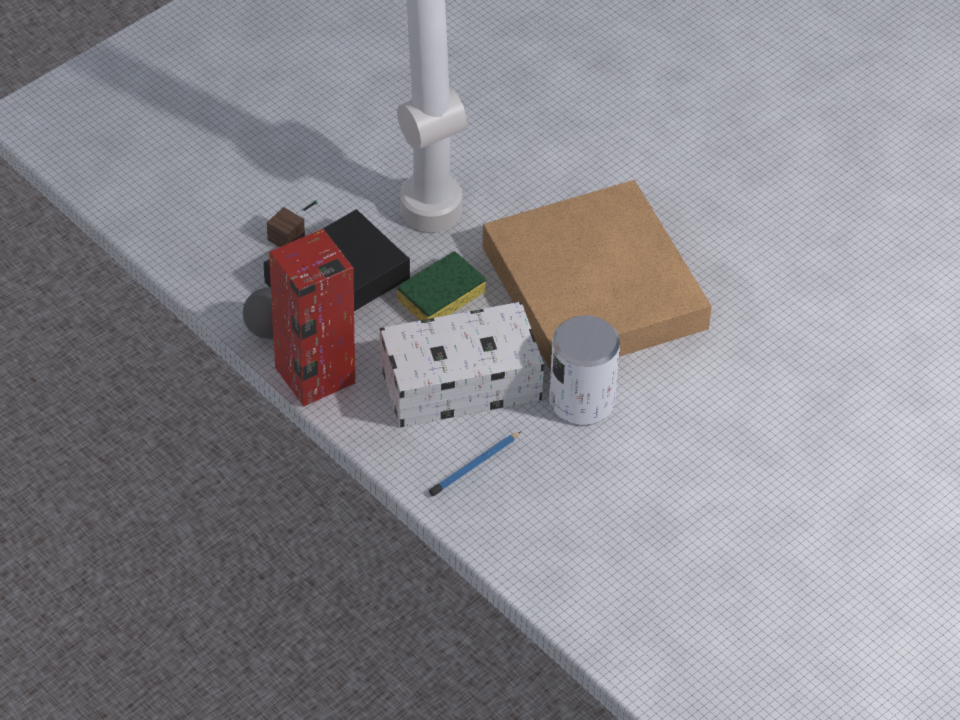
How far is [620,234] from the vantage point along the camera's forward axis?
11.258ft

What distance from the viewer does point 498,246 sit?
11.206 ft

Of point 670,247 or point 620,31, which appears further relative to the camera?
point 620,31

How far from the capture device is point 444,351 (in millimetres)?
3282

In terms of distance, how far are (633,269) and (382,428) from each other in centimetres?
35.3

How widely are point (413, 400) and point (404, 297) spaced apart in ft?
0.577

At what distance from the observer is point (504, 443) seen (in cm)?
327.3

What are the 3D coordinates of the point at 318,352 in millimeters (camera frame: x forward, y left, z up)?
(3255, 178, 8)

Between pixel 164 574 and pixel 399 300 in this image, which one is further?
pixel 164 574

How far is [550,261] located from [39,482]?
1122mm

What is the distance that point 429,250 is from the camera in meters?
3.466

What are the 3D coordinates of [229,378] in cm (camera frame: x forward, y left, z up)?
(435.2, 36.9, -2.7)

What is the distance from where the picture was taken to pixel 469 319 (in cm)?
331.3

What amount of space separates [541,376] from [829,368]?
337mm

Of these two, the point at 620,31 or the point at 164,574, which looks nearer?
the point at 620,31

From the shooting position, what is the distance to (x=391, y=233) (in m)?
3.483

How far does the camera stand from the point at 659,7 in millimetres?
3740
